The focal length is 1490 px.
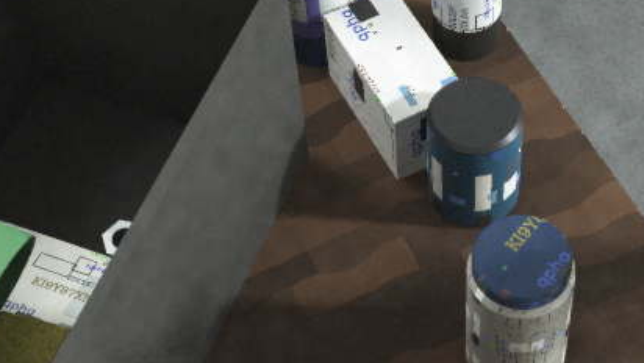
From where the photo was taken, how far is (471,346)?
1.104 meters

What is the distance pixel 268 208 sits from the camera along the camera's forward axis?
1.202m

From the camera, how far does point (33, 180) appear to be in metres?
1.264

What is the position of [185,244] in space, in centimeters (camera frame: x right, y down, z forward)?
(-9.5, 4.4, 104.8)

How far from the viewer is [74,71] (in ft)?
4.224

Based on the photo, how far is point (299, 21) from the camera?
1.266m

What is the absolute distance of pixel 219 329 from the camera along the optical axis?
1175 millimetres

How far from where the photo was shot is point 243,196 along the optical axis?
113.5cm

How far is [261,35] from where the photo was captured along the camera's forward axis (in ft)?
3.508

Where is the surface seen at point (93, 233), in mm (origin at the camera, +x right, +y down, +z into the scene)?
(-187, 43, 1230)

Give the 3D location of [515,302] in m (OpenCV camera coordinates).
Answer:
(0.130, 0.082, 1.011)

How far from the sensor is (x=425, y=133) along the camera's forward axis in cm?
120.6
